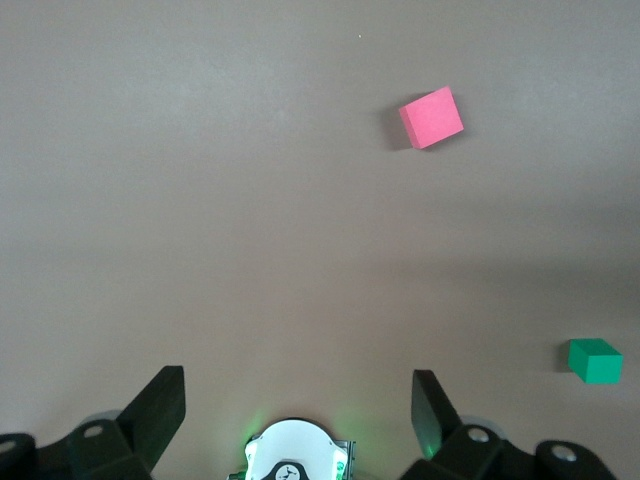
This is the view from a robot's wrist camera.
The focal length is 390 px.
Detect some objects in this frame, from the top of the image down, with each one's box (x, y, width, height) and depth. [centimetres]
- pink cube: [399, 86, 65, 63], 49.4 cm
- green cube: [568, 338, 55, 46], 58.1 cm

